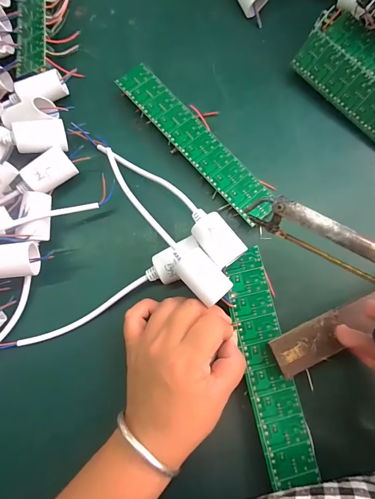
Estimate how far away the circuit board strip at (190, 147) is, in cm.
31.4
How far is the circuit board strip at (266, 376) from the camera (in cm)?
26.7
